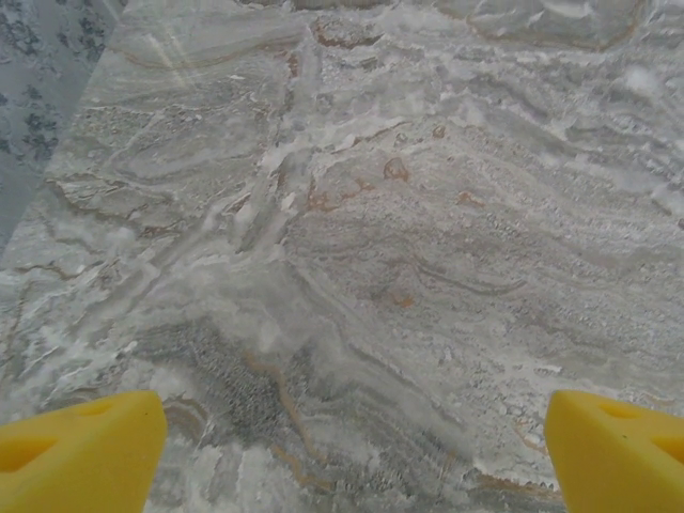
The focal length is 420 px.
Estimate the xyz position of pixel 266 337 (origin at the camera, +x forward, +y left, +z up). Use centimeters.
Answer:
(20.1, 3.9, -3.8)

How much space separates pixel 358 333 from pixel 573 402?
11.7cm

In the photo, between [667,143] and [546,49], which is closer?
[667,143]

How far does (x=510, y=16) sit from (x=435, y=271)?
18.2 cm

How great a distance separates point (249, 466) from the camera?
0.18m

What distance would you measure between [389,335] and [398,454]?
0.163ft

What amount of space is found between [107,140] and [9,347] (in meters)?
0.14

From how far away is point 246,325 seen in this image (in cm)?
20.5

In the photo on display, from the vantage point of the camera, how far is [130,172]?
0.867 feet

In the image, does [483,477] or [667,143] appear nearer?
[483,477]

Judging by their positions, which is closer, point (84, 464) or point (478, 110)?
point (84, 464)

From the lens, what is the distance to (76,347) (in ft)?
0.71

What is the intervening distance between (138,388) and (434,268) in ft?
0.50

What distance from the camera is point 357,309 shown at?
19.9 cm

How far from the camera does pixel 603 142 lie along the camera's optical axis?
21.3 centimetres

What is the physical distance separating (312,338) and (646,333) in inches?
5.59

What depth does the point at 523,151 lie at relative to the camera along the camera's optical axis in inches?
8.64

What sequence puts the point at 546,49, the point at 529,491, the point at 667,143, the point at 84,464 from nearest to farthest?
the point at 84,464 → the point at 529,491 → the point at 667,143 → the point at 546,49

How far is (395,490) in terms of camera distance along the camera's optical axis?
0.537 ft

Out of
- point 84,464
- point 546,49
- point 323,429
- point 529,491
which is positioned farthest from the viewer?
point 546,49

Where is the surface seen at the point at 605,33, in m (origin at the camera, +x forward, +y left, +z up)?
(0.244, -0.152, 0.131)

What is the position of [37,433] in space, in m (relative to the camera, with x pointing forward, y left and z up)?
(0.069, 0.051, -0.029)

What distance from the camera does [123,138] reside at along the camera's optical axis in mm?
280
